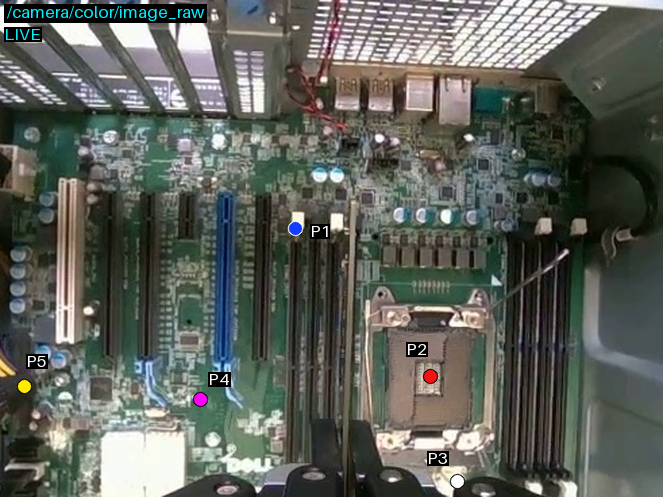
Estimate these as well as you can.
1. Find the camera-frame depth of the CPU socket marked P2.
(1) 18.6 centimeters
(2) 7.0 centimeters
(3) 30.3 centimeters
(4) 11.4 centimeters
(3)
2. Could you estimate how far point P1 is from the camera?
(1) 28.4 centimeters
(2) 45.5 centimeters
(1)
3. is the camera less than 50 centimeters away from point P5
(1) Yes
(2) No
(1)
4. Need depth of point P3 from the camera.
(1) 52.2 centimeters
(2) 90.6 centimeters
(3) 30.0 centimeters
(3)
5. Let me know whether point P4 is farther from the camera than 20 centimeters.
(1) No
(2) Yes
(2)
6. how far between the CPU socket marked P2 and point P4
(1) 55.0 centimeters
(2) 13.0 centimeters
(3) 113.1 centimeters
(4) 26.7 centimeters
(2)
